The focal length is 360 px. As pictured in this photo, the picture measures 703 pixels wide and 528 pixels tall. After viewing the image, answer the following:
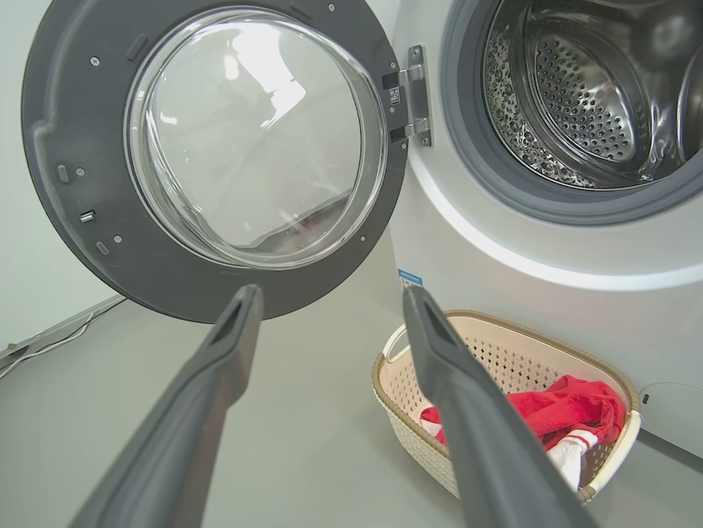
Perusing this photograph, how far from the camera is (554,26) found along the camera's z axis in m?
0.64

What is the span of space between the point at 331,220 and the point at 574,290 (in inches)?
12.31

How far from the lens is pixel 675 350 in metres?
0.41

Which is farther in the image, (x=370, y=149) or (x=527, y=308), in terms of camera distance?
(x=527, y=308)

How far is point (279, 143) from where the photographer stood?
1.250 feet

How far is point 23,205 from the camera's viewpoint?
71.4 centimetres

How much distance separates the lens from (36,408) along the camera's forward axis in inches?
28.06

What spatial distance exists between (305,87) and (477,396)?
0.37 m

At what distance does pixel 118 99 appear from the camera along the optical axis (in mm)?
309

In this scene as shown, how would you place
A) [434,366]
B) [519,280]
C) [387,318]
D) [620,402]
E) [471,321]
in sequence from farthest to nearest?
[387,318] → [471,321] → [519,280] → [620,402] → [434,366]

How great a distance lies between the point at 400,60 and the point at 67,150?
16.52 inches

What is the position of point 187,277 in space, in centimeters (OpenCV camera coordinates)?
(-18.7, 1.6, 39.5)

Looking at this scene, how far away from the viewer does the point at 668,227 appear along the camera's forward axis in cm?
37.4

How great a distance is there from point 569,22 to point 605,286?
0.47 metres

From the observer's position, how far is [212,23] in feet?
1.05

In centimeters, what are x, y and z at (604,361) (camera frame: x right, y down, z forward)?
(32.0, 12.3, 48.0)

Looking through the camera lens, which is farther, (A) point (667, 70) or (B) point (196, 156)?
(A) point (667, 70)

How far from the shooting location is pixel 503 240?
0.53m

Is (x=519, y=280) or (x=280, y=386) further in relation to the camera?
(x=280, y=386)

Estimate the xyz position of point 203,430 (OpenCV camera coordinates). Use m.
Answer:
(-0.027, 0.031, 0.064)

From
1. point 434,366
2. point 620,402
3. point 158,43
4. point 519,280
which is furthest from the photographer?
point 519,280

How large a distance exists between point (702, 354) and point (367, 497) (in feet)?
1.39

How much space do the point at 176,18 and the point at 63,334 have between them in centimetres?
95.9
